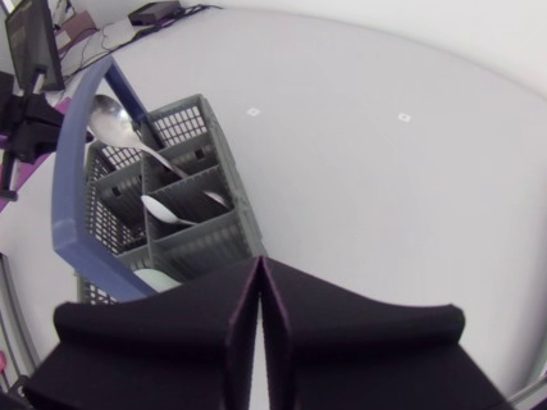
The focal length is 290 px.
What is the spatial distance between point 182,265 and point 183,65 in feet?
1.73

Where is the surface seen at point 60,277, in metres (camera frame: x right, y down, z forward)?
(-0.308, 0.112, 0.334)

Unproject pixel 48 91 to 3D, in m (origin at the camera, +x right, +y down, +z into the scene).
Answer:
(-0.800, -0.390, 0.746)

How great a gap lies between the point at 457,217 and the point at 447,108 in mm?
201

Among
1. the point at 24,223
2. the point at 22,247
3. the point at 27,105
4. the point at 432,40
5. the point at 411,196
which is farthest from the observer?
the point at 432,40

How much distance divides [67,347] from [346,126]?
0.41 m

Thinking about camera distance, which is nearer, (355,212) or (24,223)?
(355,212)

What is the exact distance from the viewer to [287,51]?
0.54 meters

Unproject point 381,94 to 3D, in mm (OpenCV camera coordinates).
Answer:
(175, -176, 423)

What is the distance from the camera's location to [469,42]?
423 millimetres

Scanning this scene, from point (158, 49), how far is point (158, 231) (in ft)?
2.25

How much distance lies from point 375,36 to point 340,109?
0.28 meters

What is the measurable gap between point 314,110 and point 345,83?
8.8 cm

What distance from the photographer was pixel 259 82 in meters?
0.49

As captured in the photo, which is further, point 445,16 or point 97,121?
point 445,16

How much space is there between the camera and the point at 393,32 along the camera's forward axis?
53.2 centimetres

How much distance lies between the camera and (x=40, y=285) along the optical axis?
0.33 metres

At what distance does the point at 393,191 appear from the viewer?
326 millimetres

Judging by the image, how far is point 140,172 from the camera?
0.28 m

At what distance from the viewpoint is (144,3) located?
3.319 ft

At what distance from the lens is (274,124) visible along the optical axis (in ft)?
1.38

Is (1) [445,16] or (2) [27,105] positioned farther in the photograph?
(1) [445,16]

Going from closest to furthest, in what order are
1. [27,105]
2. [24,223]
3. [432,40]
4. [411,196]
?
1. [27,105]
2. [411,196]
3. [24,223]
4. [432,40]
